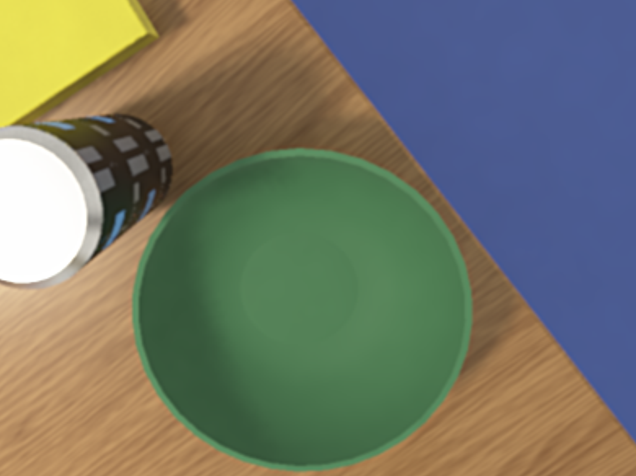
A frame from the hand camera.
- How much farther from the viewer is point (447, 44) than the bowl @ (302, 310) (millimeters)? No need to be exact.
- 617 mm
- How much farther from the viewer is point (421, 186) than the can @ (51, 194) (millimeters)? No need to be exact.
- 138 mm
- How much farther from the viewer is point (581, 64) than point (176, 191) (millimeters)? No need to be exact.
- 639 mm
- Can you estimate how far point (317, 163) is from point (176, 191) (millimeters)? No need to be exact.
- 81 mm
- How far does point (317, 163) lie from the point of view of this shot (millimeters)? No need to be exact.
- 304 mm
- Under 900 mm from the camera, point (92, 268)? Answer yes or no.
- Yes
